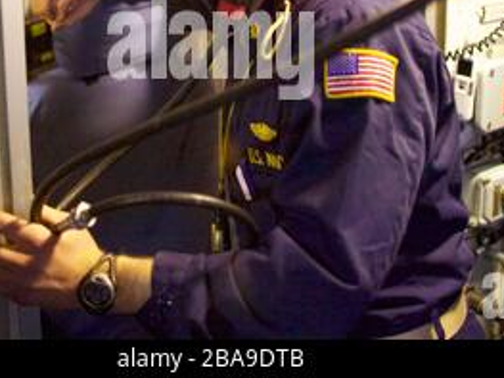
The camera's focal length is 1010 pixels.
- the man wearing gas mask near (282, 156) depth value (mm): 1297
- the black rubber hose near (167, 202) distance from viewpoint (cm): 113
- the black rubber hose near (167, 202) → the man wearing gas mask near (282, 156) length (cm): 22
